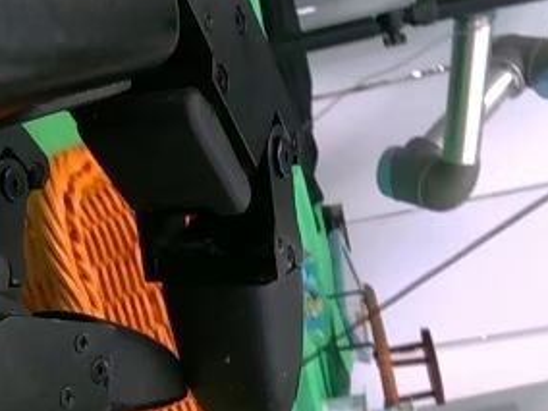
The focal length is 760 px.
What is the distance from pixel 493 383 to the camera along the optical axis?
6.977 feet

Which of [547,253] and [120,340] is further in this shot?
[547,253]

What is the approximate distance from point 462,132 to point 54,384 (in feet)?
4.761

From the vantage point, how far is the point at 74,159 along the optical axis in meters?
0.278

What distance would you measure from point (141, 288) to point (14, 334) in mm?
324

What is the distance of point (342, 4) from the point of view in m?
1.682

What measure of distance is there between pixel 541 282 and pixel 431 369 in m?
0.882

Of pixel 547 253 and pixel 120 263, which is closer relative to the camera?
pixel 120 263

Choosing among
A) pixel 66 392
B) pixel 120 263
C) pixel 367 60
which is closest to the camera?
pixel 66 392

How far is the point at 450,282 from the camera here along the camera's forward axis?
203.0 cm

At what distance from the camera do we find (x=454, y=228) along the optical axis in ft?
6.818

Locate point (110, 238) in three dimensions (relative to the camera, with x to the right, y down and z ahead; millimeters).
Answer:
(-94, 19, 429)

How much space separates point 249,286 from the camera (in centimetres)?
15.0

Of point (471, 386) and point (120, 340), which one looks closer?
point (120, 340)

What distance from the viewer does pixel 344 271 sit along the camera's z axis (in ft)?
5.939

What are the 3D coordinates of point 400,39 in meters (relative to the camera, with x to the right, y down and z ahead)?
(0.142, -0.189, 0.899)

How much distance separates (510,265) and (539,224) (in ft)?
0.411

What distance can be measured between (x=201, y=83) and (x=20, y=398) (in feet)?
0.198

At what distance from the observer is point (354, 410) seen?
102.7 cm

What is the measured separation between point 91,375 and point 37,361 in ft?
0.053

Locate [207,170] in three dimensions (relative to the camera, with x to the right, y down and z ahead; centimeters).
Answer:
(-1.2, -0.6, 13.3)

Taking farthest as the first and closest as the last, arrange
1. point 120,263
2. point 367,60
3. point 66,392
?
1. point 367,60
2. point 120,263
3. point 66,392

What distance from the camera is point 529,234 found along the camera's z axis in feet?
6.570
